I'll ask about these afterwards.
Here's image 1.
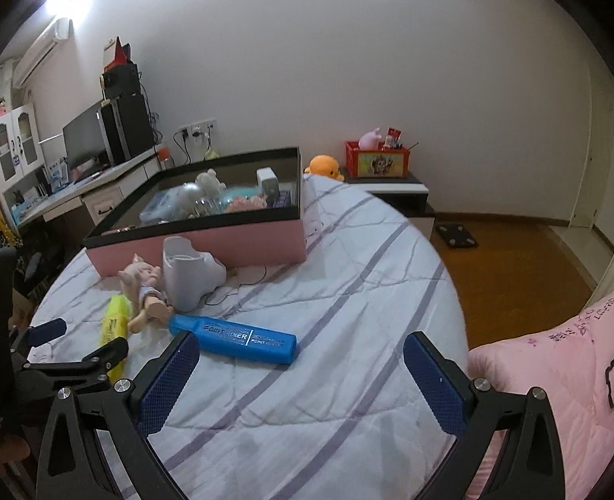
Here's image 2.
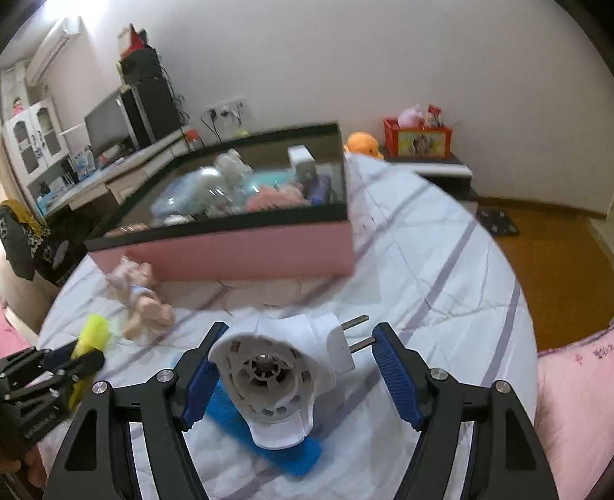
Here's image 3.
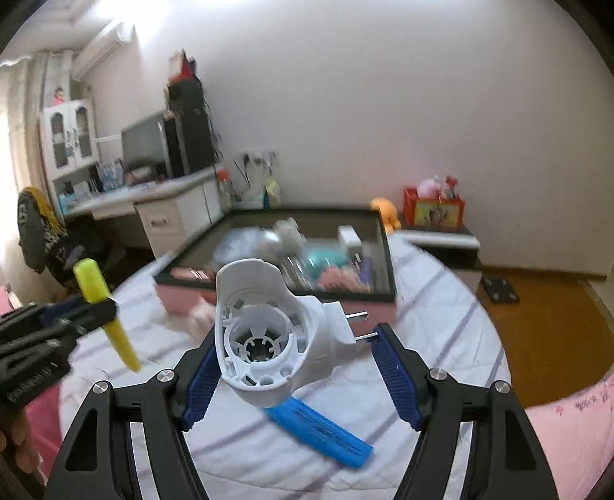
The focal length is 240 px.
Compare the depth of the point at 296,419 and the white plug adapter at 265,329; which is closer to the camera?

Going with the white plug adapter at 265,329.

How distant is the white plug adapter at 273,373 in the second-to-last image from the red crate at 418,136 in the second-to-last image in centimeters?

roughly 122 centimeters

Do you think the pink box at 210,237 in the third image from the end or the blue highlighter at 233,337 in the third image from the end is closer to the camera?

That's the blue highlighter.

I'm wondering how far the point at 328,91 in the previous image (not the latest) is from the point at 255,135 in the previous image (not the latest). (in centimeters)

Close to 103 centimeters.

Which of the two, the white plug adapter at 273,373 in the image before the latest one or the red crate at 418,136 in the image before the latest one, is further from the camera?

The red crate is farther.

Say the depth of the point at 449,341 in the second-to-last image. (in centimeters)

Its depth is about 12 centimeters.

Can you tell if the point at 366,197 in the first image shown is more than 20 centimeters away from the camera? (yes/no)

yes

